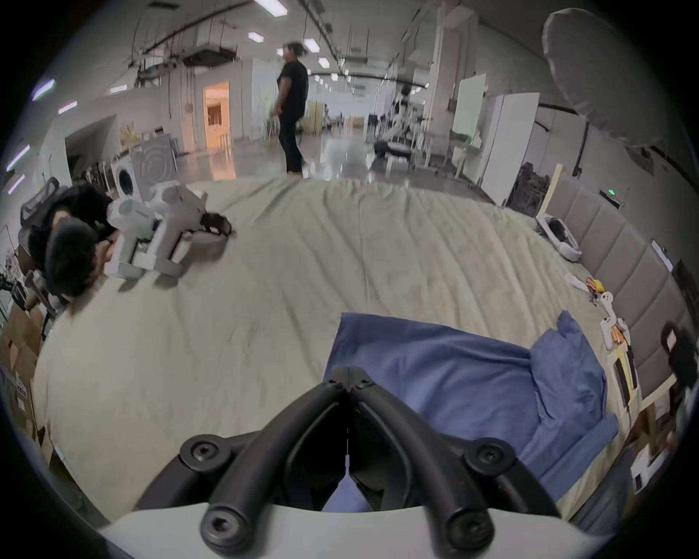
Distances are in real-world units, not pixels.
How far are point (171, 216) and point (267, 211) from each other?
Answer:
10.1 inches
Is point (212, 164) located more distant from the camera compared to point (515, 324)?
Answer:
yes
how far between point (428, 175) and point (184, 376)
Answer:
142.6 inches
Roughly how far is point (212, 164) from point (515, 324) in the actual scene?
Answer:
201.2 inches
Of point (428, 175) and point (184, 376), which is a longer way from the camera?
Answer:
point (428, 175)
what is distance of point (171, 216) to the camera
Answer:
11.4 inches
